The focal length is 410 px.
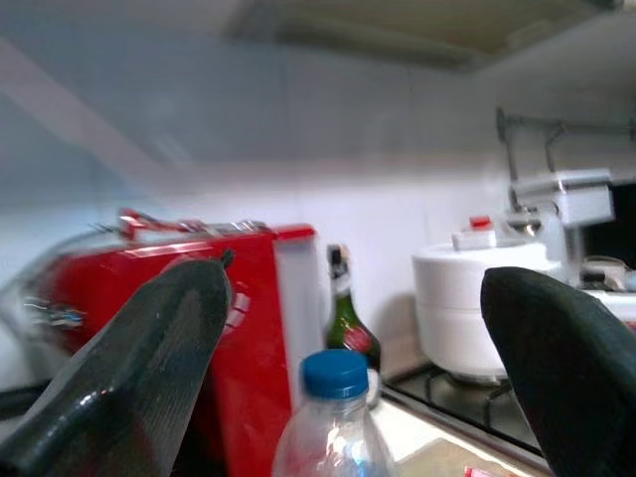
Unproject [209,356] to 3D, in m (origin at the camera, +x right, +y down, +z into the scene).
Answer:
(-0.024, 0.025, 0.086)

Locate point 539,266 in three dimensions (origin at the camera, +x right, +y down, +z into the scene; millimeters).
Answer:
(293, 40, 540)

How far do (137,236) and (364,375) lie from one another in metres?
0.289

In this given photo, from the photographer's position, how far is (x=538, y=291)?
0.258 feet

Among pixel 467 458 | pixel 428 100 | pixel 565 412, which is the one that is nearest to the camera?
pixel 565 412

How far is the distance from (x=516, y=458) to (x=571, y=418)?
45.0cm

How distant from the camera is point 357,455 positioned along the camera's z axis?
0.169 m

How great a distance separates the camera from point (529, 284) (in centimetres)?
8.2

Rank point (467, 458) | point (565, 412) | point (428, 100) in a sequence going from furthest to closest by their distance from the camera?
point (428, 100), point (467, 458), point (565, 412)

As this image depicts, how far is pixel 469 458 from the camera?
44.6 centimetres

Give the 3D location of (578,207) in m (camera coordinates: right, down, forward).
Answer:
(0.566, -0.066, 0.880)

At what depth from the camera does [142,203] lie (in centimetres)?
53.6

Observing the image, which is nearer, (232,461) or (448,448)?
(232,461)

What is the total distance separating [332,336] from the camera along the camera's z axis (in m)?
0.586

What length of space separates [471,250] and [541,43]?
19.20 inches

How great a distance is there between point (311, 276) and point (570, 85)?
3.351 ft

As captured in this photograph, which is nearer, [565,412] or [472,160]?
[565,412]

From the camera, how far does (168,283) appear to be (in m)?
0.075

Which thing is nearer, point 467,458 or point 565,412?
point 565,412

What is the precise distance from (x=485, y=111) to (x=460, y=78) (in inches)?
3.85

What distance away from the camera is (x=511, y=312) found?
0.284 feet

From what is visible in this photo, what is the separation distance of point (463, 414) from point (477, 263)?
194 mm

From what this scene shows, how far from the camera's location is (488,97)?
91.5 cm
